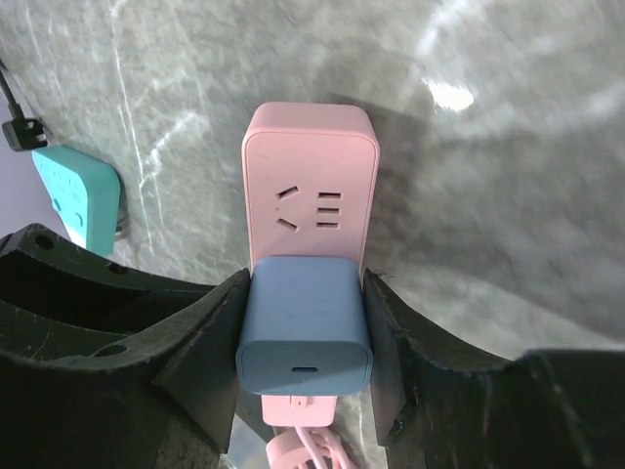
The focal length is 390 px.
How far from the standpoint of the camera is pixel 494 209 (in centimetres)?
12.7

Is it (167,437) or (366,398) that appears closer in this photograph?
(167,437)

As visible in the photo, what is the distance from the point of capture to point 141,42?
8.56 inches

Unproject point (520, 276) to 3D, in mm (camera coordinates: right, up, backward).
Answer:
(70, -15, -133)

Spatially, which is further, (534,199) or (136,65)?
(136,65)

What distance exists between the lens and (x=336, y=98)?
0.480ft

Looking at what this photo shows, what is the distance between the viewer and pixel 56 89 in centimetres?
35.2

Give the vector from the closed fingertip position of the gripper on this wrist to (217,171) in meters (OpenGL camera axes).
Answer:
(-0.057, 0.056, -0.084)

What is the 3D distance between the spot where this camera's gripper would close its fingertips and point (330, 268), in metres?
0.014

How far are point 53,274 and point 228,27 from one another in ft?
0.430

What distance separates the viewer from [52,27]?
0.289 m

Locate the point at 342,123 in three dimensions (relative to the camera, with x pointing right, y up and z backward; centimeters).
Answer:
(0.7, 3.5, -12.2)

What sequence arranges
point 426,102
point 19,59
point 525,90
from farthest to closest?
point 19,59 → point 426,102 → point 525,90

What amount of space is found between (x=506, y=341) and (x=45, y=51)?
403mm

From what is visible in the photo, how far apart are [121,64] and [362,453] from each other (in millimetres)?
337

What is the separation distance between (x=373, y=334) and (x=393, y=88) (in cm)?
8.1

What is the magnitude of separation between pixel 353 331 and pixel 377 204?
0.203ft

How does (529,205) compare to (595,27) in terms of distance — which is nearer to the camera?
(595,27)

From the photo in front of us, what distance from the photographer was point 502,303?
0.144m

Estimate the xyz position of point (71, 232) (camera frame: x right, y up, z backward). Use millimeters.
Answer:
(-268, 1, -410)

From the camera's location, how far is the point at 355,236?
140 millimetres

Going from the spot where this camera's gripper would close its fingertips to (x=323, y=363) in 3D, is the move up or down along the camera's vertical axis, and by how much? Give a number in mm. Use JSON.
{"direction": "down", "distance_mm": 22}

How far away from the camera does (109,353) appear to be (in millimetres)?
73

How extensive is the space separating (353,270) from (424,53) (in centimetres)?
7.5

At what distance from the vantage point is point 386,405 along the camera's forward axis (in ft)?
0.305

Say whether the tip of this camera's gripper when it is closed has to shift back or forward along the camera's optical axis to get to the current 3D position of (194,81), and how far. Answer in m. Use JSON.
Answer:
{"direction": "forward", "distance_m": 0.052}

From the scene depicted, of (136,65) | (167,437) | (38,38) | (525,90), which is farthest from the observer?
(38,38)
